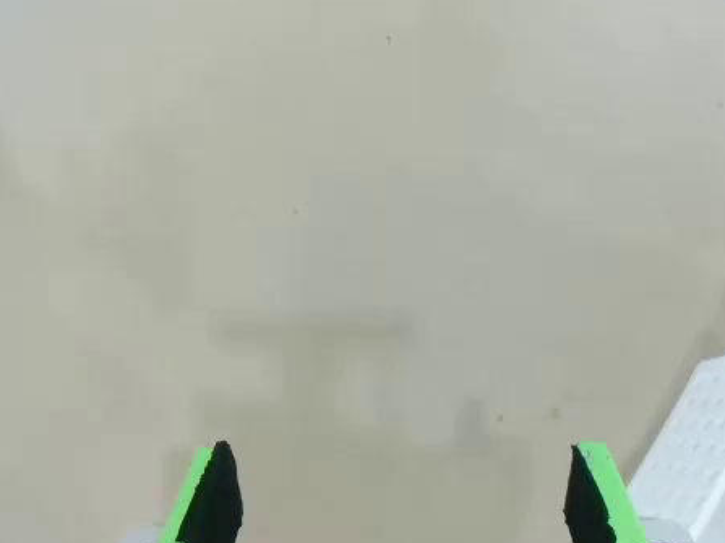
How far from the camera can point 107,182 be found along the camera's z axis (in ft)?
0.818

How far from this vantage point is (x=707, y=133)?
11.41 inches

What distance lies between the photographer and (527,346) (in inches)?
10.12

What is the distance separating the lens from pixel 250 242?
25.2cm

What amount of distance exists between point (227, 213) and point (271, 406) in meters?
0.085

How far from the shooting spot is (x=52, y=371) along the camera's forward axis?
0.764 feet

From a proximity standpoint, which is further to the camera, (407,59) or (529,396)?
(407,59)

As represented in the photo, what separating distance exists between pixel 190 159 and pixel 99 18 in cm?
9.8

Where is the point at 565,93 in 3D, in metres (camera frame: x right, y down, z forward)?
(0.102, -0.093, 0.282)

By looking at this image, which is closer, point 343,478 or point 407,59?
point 343,478

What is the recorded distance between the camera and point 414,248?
25.9cm

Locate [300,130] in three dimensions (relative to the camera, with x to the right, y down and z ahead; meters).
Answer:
(-0.028, -0.064, 0.263)

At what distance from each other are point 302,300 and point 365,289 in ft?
0.090

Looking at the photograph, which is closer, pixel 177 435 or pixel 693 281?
pixel 177 435

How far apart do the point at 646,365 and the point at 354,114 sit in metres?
0.184

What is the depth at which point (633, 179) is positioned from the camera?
278 mm

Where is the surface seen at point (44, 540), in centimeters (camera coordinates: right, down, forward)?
(-14.5, 11.8, 21.9)

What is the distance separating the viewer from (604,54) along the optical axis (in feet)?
0.950

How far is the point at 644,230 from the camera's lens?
0.274 m

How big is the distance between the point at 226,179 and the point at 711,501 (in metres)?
0.237

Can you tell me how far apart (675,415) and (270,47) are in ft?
0.869
